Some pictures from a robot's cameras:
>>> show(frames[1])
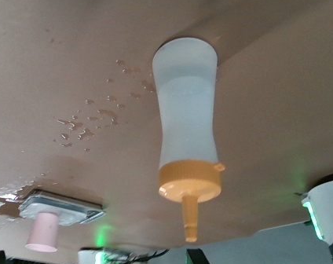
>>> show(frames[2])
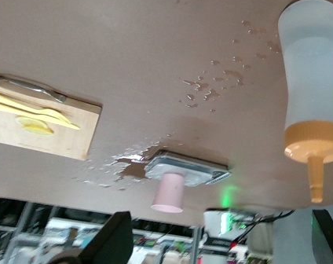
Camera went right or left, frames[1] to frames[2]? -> left
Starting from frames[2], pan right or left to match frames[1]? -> right
